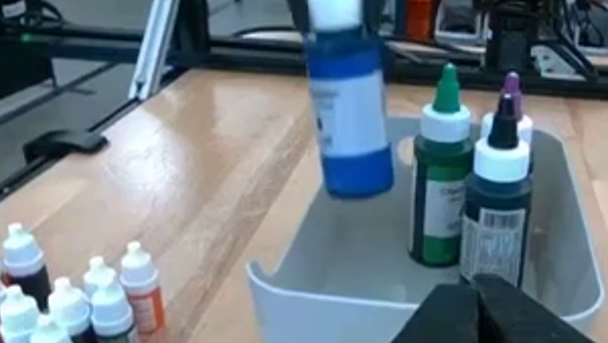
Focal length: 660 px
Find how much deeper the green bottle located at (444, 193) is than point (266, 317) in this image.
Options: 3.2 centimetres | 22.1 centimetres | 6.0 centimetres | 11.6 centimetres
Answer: 11.6 centimetres
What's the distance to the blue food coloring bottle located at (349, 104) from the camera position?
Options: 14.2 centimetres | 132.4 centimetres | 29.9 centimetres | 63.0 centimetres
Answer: 29.9 centimetres
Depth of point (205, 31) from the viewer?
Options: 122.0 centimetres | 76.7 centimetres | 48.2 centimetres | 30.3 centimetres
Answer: 76.7 centimetres
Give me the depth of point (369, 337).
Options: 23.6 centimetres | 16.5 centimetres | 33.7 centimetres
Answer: 23.6 centimetres
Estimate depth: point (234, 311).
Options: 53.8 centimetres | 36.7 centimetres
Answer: 36.7 centimetres
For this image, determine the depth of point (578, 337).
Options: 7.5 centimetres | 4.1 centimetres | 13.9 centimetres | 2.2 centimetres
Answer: 7.5 centimetres
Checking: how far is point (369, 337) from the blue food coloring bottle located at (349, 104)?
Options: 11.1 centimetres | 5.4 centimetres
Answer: 11.1 centimetres
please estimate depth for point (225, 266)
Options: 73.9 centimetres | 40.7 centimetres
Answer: 40.7 centimetres
